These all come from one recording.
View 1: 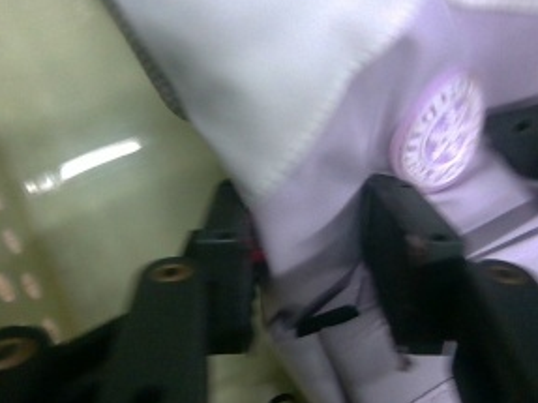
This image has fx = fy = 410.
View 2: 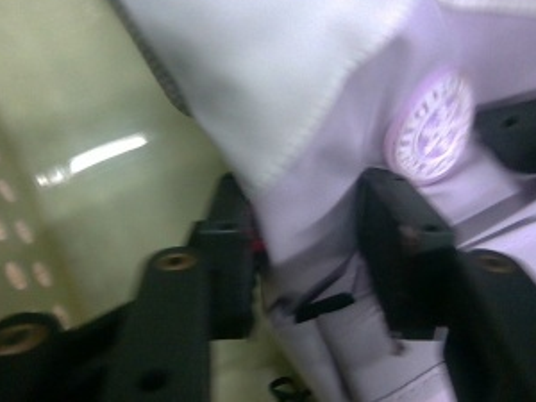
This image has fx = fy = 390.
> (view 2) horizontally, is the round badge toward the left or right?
Right
